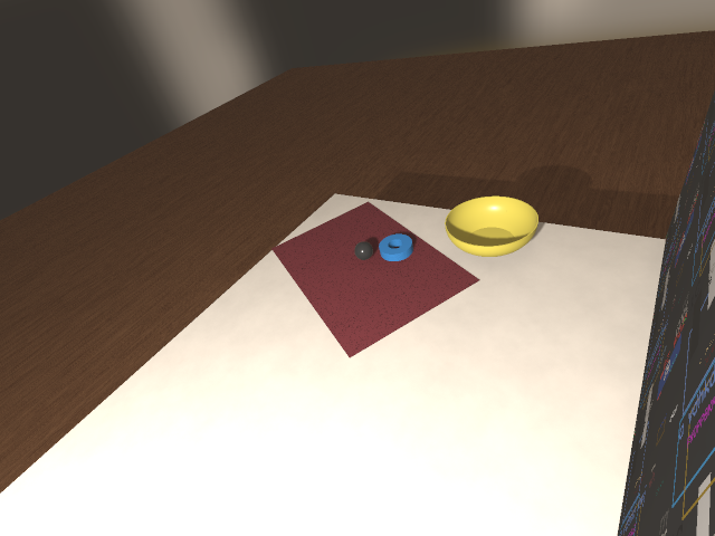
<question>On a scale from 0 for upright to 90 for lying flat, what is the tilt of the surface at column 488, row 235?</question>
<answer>90°</answer>
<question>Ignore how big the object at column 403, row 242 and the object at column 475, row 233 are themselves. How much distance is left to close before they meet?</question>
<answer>76 millimetres</answer>
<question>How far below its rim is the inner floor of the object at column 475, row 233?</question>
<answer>52 millimetres</answer>
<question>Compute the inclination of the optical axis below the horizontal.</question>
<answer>38°</answer>
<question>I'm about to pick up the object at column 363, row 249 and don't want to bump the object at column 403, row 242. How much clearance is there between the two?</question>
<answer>14 millimetres</answer>
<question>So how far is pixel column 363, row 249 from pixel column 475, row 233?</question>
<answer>237 millimetres</answer>
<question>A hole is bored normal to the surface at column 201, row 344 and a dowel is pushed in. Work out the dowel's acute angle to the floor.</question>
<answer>90°</answer>
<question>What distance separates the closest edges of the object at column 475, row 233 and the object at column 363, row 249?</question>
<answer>157 millimetres</answer>
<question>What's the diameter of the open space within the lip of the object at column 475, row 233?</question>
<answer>168 millimetres</answer>
